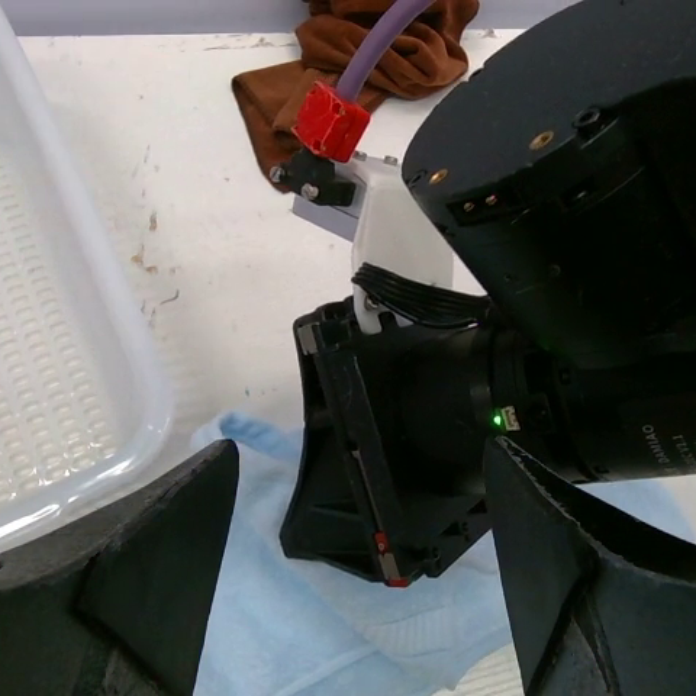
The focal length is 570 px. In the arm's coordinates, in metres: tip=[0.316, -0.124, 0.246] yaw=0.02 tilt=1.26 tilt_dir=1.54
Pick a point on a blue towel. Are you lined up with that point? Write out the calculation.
Blue towel: at (299, 627)
Where the gripper would land if lowered vertically: (338, 498)
Offset right in the picture ≈ -0.011 m
Offset up in the picture ≈ -0.052 m
Picture right, in the arm's axes = (cos(yaw), sin(yaw)) = (cos(0.02), sin(0.02)) = (1.000, 0.020)
Picture up, in the arm's axes = (-sin(yaw), cos(yaw)) = (-0.020, 1.000)
Move = offset right * picture right + offset up * picture up = -0.011 * (1.000, 0.020) + (-0.052) * (-0.020, 1.000) = (-0.010, -0.052) m
Goal = tip + move = (0.316, -0.124) + (-0.010, -0.052) = (0.306, -0.176) m
Distance to move = sqrt((-0.010)^2 + (-0.052)^2) = 0.053 m
Lined up (within 0.02 m)? 0.053 >= 0.02, so no
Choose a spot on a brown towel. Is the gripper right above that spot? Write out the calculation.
Brown towel: at (424, 61)
Where the gripper would land if lowered vertically: (338, 498)
Offset right in the picture ≈ 0.066 m
Offset up in the picture ≈ 0.383 m
Picture right, in the arm's axes = (cos(yaw), sin(yaw)) = (cos(0.02), sin(0.02)) = (1.000, 0.020)
Picture up, in the arm's axes = (-sin(yaw), cos(yaw)) = (-0.020, 1.000)
Move = offset right * picture right + offset up * picture up = 0.066 * (1.000, 0.020) + 0.383 * (-0.020, 1.000) = (0.058, 0.384) m
Goal = tip + move = (0.316, -0.124) + (0.058, 0.384) = (0.374, 0.260) m
Distance to move = sqrt(0.058^2 + 0.384^2) = 0.388 m
Lined up (within 0.02 m)? 0.388 >= 0.02, so no
